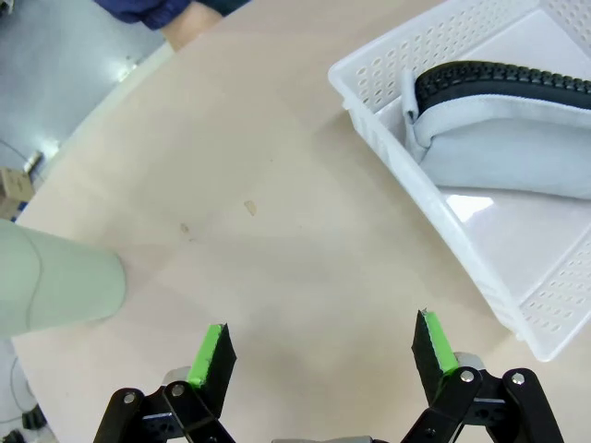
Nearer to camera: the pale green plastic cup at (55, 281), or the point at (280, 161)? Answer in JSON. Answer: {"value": "pale green plastic cup at (55, 281)"}
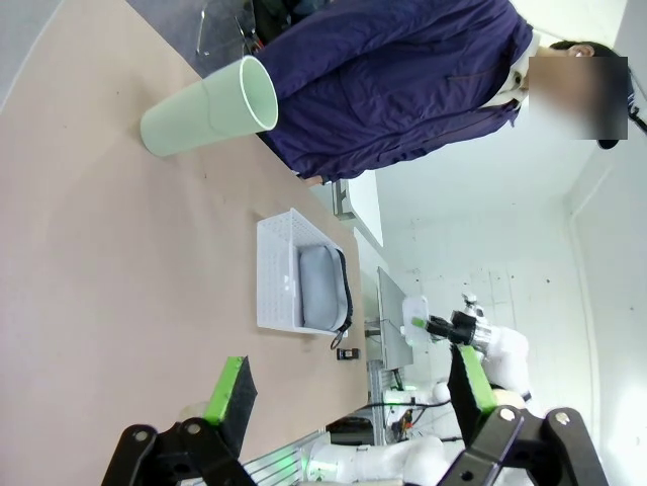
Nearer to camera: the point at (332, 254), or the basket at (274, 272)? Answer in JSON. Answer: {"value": "basket at (274, 272)"}
